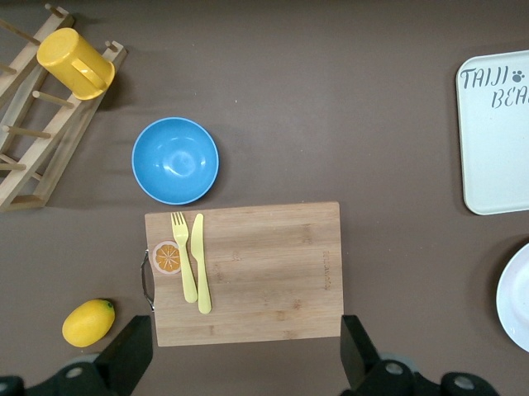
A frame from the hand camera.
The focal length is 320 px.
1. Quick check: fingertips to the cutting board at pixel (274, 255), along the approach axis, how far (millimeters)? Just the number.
378
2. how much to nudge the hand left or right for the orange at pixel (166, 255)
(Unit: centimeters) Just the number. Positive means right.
-16
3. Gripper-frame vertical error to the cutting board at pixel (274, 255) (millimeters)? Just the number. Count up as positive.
-62
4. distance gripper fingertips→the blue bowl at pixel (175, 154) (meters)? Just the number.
0.42
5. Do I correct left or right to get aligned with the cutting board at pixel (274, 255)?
right
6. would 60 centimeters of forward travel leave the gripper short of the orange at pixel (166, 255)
No
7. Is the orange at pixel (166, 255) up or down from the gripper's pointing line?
down
